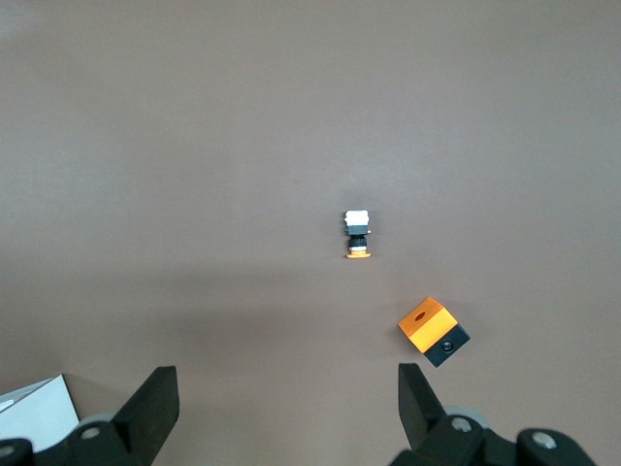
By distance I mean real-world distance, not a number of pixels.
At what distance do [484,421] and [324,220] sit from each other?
0.450 m

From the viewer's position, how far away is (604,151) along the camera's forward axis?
61.7cm

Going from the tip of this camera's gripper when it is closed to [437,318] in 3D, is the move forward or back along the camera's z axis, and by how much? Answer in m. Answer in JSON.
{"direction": "forward", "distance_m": 0.399}

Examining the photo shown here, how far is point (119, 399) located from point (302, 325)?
34.6 cm

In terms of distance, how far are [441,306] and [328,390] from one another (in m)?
0.245

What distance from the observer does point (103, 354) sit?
0.644 m

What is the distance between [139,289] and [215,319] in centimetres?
14.0

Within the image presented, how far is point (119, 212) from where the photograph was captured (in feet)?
2.061

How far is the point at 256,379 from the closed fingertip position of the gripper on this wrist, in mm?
527

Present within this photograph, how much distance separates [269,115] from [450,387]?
1.829 ft

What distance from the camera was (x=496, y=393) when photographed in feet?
2.124

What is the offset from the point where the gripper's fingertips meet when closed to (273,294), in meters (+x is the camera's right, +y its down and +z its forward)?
(-0.056, 0.042, 0.473)

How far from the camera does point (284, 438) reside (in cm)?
65.5

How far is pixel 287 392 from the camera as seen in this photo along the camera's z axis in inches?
25.55

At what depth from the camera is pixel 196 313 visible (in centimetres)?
63.9

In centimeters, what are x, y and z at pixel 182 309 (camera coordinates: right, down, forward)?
(-22.2, 12.7, 63.9)

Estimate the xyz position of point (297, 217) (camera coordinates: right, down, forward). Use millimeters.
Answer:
(-26, -28, 627)

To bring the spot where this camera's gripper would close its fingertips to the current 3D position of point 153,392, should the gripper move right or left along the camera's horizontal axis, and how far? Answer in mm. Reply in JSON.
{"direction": "left", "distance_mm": 46}

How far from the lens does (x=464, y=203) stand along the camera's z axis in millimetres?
624

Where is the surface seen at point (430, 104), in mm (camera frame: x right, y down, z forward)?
(193, -213, 613)

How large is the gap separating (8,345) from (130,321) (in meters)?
0.217

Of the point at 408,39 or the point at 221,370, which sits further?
the point at 221,370

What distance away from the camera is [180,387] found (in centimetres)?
64.9
